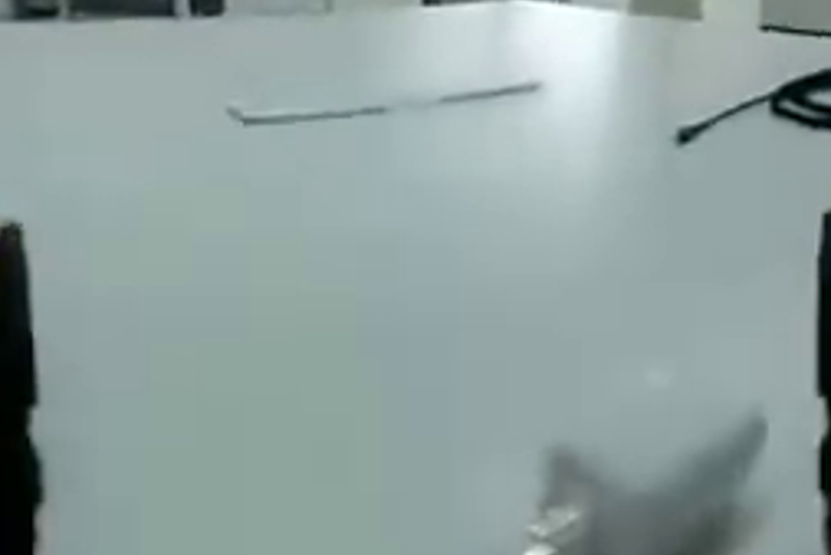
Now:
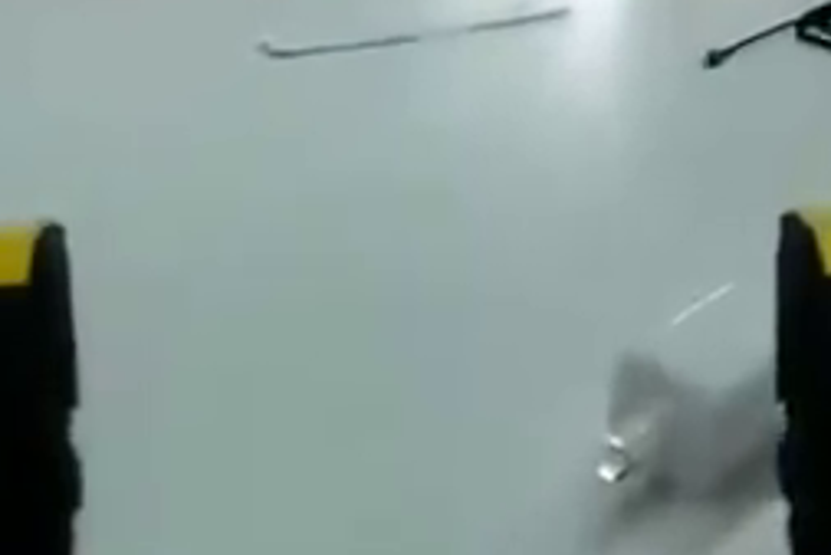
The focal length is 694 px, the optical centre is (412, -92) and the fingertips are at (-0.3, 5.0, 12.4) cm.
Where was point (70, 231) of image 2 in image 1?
[28, 232]
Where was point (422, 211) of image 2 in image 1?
[379, 284]
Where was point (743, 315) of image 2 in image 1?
[681, 404]
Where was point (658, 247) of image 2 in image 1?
[615, 326]
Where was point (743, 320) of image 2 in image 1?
[680, 409]
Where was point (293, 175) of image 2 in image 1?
[255, 244]
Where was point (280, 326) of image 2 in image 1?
[230, 391]
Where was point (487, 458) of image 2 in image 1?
[423, 530]
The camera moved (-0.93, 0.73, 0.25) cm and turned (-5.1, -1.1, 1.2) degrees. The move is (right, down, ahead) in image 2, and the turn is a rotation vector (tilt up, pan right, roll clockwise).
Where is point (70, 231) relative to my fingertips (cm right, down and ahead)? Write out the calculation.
Same point in image 1: (28, 232)
Lens distortion: too large to triangulate
Depth by eye: about 24.5 cm
Right of the camera: about -14.5 cm
Down from the camera: about 13.7 cm
Offset = (right, down, depth) - fingertips = (-14.5, 13.7, 24.5) - (-0.3, 5.0, 12.4) = (-14.2, 8.7, 12.1) cm
Between the fingers? no
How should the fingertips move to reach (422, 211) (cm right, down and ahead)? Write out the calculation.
Same point in image 1: (379, 284)
Lens distortion: too large to triangulate
Depth by eye: about 28.1 cm
Right of the camera: about 0.4 cm
Down from the camera: about 13.2 cm
Offset = (right, down, depth) - fingertips = (0.4, 13.2, 28.1) - (-0.3, 5.0, 12.4) = (0.7, 8.2, 15.7) cm
Between the fingers? no
